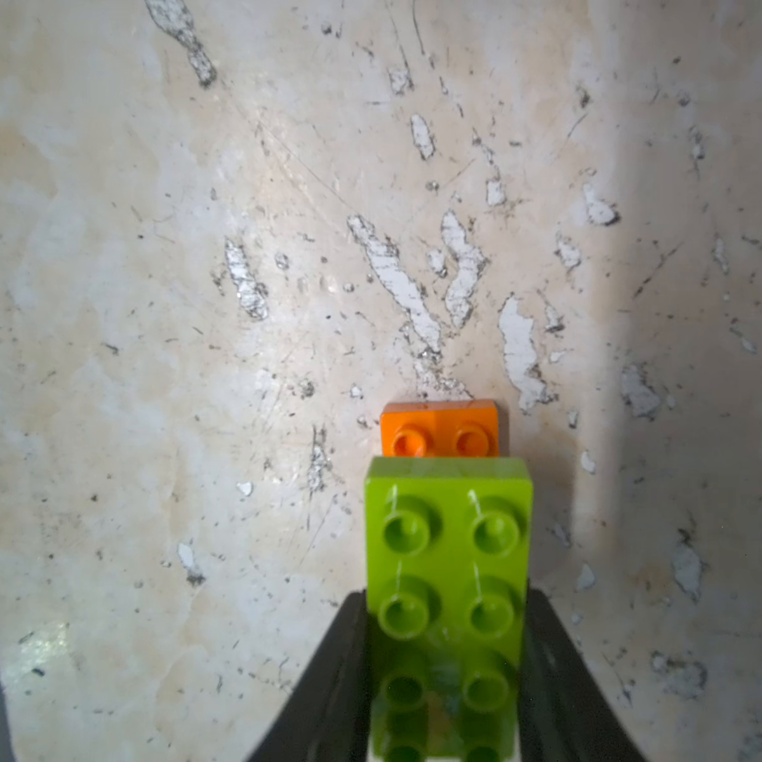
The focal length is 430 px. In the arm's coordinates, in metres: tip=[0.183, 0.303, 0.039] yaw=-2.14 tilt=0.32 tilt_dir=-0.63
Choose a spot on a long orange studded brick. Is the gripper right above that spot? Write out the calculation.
Long orange studded brick: pixel (441, 429)
Going straight down, the gripper lands at: (433, 615)
Offset right in the picture ≈ 0.003 m
Offset up in the picture ≈ 0.033 m
Picture right, in the arm's axes = (cos(yaw), sin(yaw)) = (cos(-2.14), sin(-2.14)) = (-0.539, -0.842)
Picture up, in the arm's axes = (-sin(yaw), cos(yaw)) = (0.842, -0.539)
Move = offset right × picture right + offset up × picture up = 0.003 × (-0.539, -0.842) + 0.033 × (0.842, -0.539) = (0.026, -0.020) m
New position = tip + move = (0.183, 0.303) + (0.026, -0.020) = (0.209, 0.283) m
Length of the move = √(0.026² + (-0.020)²) = 0.033 m
Lined up (within 0.02 m)? 0.033 ≥ 0.02, so no
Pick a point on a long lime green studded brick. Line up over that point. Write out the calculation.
Long lime green studded brick: pixel (447, 527)
Going straight down, the gripper lands at: (433, 615)
Offset right in the picture ≈ 0.003 m
Offset up in the picture ≈ 0.027 m
Picture right, in the arm's axes = (cos(yaw), sin(yaw)) = (cos(-2.14), sin(-2.14)) = (-0.539, -0.842)
Picture up, in the arm's axes = (-sin(yaw), cos(yaw)) = (0.842, -0.539)
Move = offset right × picture right + offset up × picture up = 0.003 × (-0.539, -0.842) + 0.027 × (0.842, -0.539) = (0.021, -0.017) m
New position = tip + move = (0.183, 0.303) + (0.021, -0.017) = (0.204, 0.286) m
Length of the move = √(0.021² + (-0.017)²) = 0.027 m
Already lined up (within 0.02 m)? 0.027 ≥ 0.02, so no
